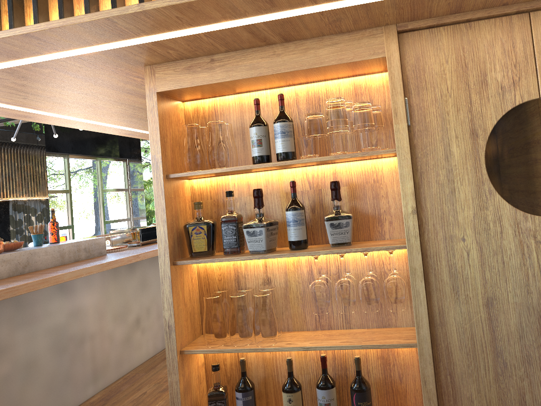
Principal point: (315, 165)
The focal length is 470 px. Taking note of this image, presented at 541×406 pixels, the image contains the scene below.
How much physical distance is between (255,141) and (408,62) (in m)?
0.72

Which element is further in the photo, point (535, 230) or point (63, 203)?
point (63, 203)

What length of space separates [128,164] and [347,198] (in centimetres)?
1023

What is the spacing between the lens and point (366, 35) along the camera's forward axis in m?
1.87

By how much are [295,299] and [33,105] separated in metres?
1.80

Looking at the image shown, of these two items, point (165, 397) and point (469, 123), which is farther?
point (165, 397)

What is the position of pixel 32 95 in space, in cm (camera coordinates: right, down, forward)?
(-143, -35, 237)

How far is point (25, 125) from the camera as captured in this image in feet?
25.9

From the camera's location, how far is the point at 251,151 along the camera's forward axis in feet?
6.73

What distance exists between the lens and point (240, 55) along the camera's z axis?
198 centimetres

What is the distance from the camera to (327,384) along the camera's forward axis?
198cm

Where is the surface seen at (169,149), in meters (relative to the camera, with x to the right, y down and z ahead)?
(-0.66, -0.07, 2.12)

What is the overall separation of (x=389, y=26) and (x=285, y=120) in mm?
567

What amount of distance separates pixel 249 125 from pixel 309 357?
1.08m

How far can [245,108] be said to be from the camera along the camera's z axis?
7.29 feet

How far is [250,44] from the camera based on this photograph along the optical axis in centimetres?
193

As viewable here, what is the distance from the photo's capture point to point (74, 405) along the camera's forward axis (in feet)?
11.3

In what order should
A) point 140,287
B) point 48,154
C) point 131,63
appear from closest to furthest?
point 131,63 → point 140,287 → point 48,154

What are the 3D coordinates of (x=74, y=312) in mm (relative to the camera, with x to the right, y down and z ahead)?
(-1810, 1105, 3534)

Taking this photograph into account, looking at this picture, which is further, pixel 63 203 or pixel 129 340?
pixel 63 203

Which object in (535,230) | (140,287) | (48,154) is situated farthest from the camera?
(48,154)

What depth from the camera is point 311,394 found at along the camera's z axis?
6.92 ft
